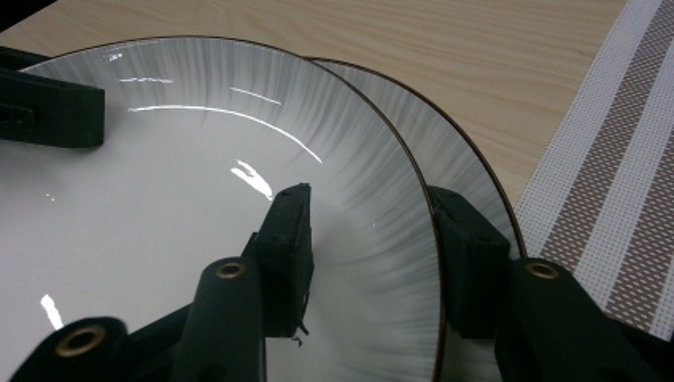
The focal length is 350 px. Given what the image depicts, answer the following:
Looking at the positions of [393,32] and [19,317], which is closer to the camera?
[19,317]

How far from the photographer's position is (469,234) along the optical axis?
0.233 feet

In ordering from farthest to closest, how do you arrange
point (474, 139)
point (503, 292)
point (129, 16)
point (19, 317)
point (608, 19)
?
point (129, 16), point (608, 19), point (474, 139), point (19, 317), point (503, 292)

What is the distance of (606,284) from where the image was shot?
0.369 feet

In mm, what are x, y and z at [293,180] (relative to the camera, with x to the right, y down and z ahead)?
(-17, -4, 136)

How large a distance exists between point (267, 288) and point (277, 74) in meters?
0.09

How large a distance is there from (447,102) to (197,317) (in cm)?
15.3

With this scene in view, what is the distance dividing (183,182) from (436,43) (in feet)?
0.51

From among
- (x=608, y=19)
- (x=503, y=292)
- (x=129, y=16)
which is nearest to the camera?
(x=503, y=292)

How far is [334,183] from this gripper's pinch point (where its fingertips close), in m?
0.02

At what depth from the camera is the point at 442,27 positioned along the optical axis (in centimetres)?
20.6

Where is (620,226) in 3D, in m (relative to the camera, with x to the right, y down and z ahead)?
(0.101, 0.013, 0.122)

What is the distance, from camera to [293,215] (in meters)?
0.08

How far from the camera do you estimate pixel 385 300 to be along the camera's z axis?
91mm

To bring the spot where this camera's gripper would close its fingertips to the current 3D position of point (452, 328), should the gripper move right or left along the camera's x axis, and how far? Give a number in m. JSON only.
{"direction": "right", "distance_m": 0.018}

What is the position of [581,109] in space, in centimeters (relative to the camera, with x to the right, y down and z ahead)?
(11.0, -3.7, 15.4)

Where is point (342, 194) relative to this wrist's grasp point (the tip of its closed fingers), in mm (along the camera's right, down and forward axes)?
(-7, -5, 7)

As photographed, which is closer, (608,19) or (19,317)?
(19,317)

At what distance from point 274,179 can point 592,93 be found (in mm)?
150

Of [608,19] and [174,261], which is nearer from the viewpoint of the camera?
[174,261]

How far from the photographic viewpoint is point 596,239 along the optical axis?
0.397ft

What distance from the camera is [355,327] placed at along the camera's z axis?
9.3cm

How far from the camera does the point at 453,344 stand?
0.08 meters

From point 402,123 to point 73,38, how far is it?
322 mm

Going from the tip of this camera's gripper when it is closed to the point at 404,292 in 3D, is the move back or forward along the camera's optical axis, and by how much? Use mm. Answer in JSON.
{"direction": "back", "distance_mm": 24}

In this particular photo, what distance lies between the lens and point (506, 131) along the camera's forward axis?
6.09 inches

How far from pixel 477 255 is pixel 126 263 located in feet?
0.41
